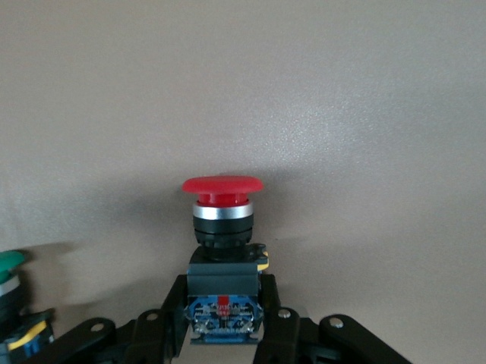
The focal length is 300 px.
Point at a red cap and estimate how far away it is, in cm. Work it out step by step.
Location: (222, 186)
Endpoints: (186, 191), (257, 191)
Span in pixels = 257 - 186 = 71 px
True span: about 3.4 cm
Depth = focal length * true span / span in pixels = 300 * 3.4 / 71 = 14.4 cm
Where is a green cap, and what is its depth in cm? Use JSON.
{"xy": [9, 265], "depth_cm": 15.5}
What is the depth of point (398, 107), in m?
0.161
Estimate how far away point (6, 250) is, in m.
0.170
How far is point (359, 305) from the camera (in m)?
0.168
